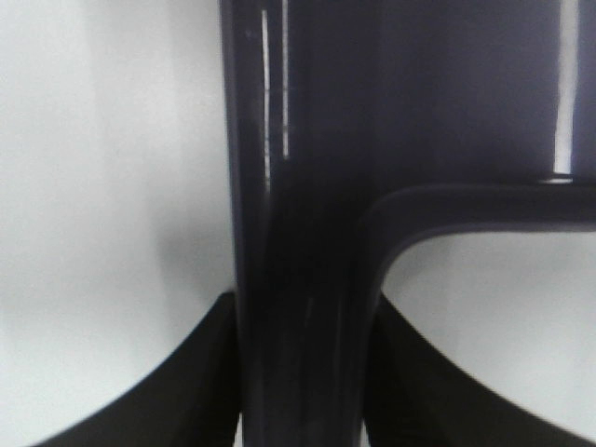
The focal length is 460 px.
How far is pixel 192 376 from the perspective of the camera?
0.079 m

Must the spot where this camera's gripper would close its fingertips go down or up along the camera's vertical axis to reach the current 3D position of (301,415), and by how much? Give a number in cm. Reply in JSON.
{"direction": "down", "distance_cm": 2.6}

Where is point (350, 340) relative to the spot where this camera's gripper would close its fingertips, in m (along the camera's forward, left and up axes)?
(0.000, -0.014, -0.004)

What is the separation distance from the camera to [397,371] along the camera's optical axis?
82 mm

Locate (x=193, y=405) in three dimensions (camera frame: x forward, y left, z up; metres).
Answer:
(0.070, 0.016, -0.031)

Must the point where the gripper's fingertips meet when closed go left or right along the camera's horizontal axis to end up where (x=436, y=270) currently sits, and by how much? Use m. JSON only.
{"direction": "right", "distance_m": 0.036}

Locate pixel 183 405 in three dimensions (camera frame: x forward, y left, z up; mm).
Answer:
(70, 17, -31)

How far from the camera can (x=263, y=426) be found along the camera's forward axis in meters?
0.127

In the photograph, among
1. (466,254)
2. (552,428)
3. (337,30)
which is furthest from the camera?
(466,254)

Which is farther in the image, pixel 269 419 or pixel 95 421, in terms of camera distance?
pixel 269 419

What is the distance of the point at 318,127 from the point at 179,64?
32mm

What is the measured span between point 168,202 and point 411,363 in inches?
2.52

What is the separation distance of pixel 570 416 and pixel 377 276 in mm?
81

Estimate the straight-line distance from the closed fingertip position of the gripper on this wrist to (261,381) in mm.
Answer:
18

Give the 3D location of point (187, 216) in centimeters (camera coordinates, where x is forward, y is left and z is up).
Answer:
(11.0, 2.6, -0.3)

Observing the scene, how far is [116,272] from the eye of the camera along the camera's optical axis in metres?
0.115

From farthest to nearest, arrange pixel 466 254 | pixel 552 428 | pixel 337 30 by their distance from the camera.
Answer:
pixel 466 254 → pixel 337 30 → pixel 552 428

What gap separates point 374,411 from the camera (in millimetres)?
100

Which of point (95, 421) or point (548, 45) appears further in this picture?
point (548, 45)

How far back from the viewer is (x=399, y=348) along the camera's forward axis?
88 mm

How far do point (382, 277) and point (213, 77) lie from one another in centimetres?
6.3

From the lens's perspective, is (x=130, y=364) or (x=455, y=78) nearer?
(x=455, y=78)

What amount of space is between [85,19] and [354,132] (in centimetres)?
6.0

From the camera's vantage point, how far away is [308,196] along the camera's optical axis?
0.349 ft

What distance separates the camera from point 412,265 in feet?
0.388

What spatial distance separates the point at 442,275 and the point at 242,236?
0.053 meters

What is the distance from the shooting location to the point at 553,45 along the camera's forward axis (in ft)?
0.325
